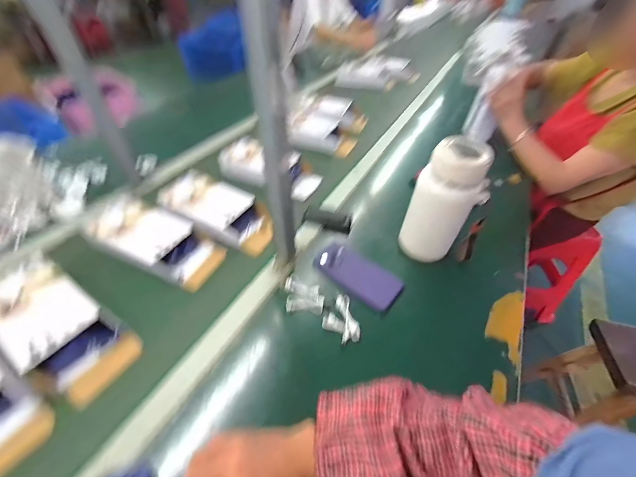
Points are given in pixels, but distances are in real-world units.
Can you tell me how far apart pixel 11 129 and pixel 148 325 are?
1.934 metres

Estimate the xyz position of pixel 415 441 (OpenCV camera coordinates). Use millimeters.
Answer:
(109, 227, 322)

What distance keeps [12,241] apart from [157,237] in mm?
288

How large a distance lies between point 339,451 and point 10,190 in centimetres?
76.0

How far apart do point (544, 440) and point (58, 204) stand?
873 millimetres

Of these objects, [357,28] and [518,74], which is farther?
[357,28]

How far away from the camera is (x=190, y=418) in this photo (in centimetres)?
95.3

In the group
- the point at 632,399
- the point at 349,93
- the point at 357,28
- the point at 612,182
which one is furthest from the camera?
the point at 357,28

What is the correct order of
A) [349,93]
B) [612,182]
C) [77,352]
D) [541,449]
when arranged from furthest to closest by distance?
[349,93] → [612,182] → [77,352] → [541,449]

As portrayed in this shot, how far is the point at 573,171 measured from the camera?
76.6 cm

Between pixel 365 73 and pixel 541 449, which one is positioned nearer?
pixel 541 449

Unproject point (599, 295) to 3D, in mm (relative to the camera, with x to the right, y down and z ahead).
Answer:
(1255, 254, 1277)

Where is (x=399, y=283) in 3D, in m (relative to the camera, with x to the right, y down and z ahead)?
(0.140, 0.077, 0.491)

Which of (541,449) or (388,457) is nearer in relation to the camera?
(541,449)

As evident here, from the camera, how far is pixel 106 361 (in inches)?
16.21

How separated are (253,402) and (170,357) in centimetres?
23.9

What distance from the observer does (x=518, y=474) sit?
0.234 metres

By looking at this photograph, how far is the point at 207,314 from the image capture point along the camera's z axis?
795mm

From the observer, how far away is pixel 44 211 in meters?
0.592

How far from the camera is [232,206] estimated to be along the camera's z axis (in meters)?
0.590

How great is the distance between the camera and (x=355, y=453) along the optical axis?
31.2cm

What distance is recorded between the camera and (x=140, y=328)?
2.161 ft

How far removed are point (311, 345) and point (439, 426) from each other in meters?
0.503
